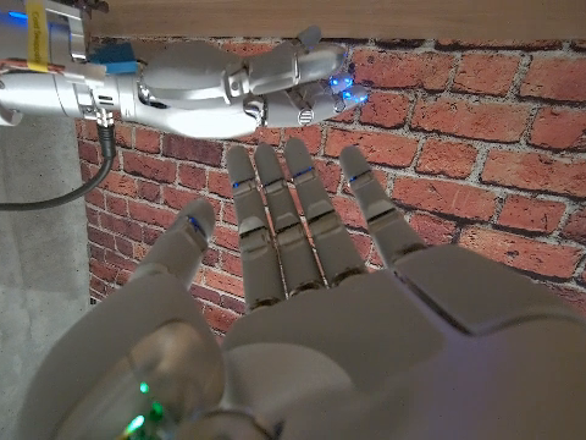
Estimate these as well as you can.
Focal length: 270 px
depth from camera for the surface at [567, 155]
51.4 cm
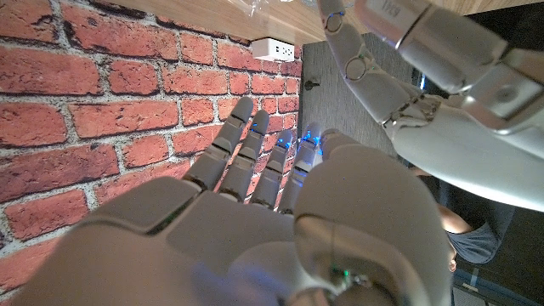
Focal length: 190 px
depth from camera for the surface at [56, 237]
32.9 cm
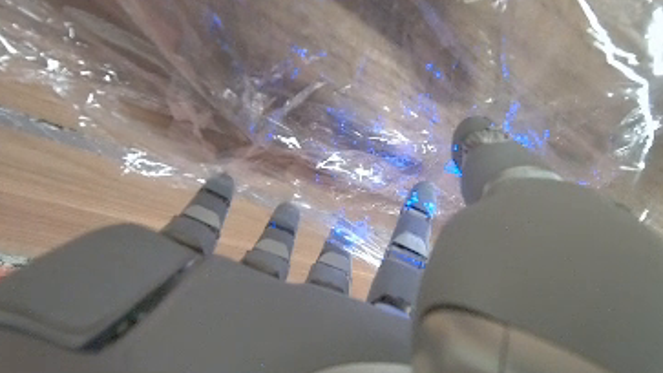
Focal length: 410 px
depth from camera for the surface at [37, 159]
21.8 cm
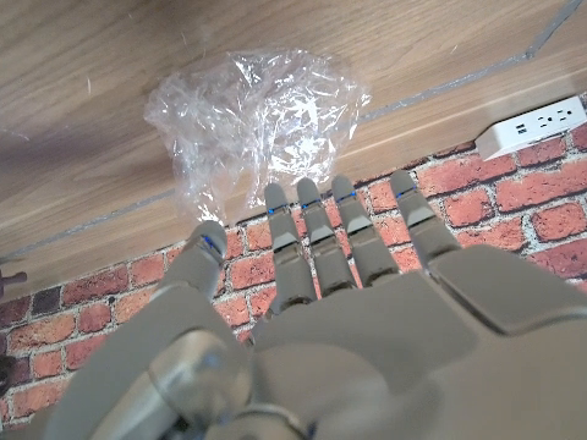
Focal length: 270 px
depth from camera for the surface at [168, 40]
16.0 cm
